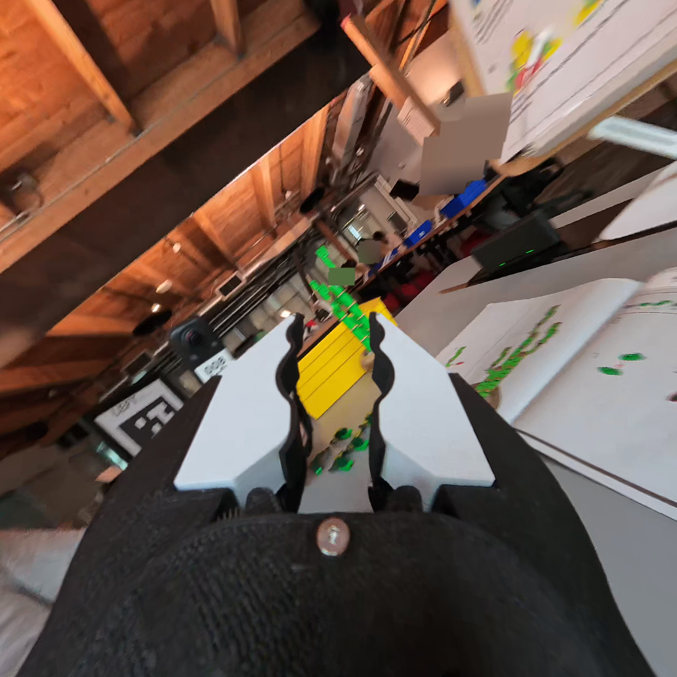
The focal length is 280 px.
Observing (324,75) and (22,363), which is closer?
(324,75)

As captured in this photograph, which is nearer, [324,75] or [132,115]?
[132,115]

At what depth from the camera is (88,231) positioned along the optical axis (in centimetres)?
259.0

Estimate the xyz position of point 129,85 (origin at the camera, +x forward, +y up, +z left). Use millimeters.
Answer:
(2520, 2244, 1853)

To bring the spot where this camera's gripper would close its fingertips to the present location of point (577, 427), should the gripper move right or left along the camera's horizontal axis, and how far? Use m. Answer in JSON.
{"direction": "right", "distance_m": 0.151}

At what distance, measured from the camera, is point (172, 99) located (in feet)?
8.800

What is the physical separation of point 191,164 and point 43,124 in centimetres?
106.3

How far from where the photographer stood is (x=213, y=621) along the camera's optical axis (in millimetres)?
41

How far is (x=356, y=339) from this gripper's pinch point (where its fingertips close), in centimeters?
45.9

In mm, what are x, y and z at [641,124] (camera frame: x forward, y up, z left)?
(297, 224, -317)

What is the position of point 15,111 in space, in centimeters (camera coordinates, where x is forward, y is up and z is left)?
(210.4, 167.8, 239.1)

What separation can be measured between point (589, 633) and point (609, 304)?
28.2 centimetres

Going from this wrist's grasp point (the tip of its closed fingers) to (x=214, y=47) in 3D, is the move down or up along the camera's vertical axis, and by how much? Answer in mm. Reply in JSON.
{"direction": "up", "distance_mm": 2782}

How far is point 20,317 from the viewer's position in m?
2.518

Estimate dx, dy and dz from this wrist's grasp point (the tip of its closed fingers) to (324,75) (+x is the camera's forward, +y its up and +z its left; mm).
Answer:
(2736, 2664, 136)

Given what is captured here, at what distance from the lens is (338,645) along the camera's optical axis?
0.039m

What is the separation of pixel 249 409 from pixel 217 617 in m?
0.045

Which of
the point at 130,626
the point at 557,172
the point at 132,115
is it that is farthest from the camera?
the point at 132,115

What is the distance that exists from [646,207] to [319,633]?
0.487 metres

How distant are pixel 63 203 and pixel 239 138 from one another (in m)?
1.683

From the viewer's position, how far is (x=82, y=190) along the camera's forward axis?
257.0 centimetres

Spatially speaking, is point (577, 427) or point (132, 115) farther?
point (132, 115)

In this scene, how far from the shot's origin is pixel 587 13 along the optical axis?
0.236 m

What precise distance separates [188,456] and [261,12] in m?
4.290

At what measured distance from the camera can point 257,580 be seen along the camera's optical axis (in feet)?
0.148

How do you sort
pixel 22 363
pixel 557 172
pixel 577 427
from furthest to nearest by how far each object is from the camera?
pixel 22 363
pixel 557 172
pixel 577 427

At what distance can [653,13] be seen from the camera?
202mm
